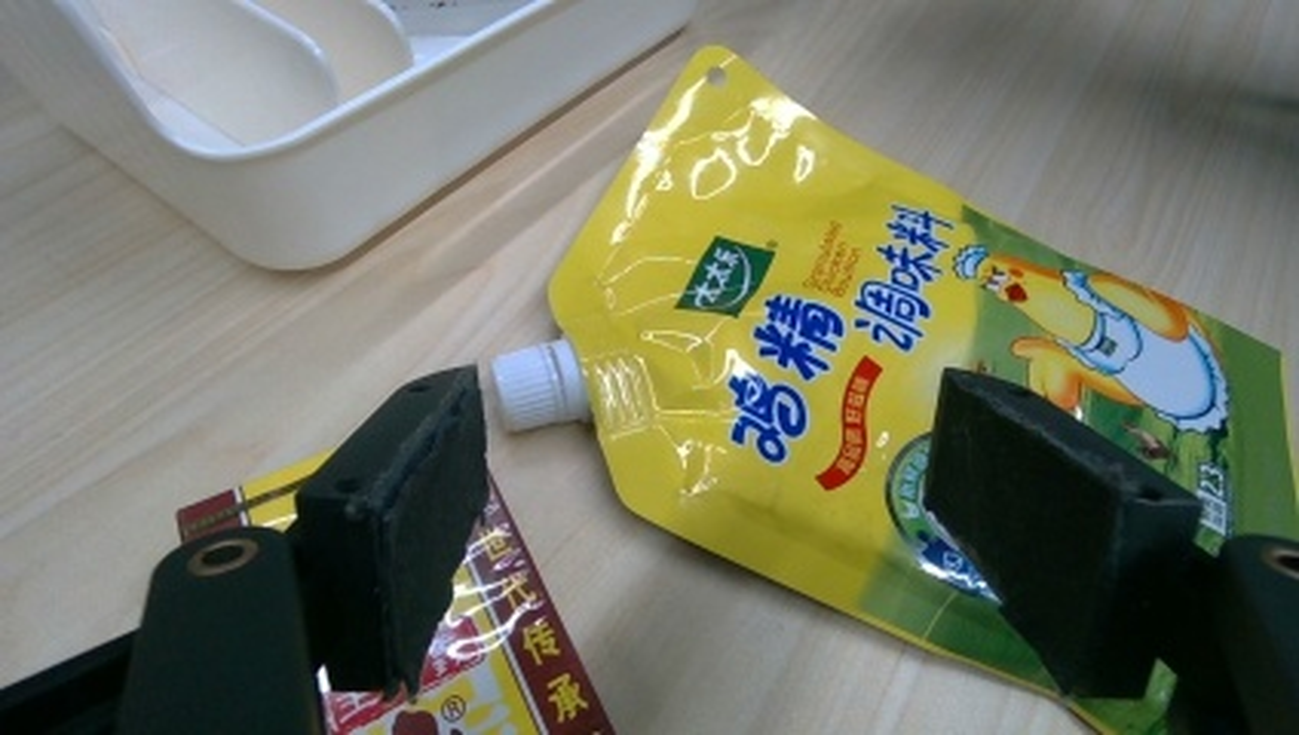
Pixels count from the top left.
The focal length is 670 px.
### For someone being photographed and looking back at this camera, is the yellow spouted pouch at [859, 338] on their left or right?
left

### If the yellow spouted pouch at [859, 338] were nudged slightly to the right from the camera's view, would the yellow spouted pouch at [859, 338] and the white cap at [537, 384] end up further apart or closer together?
further apart

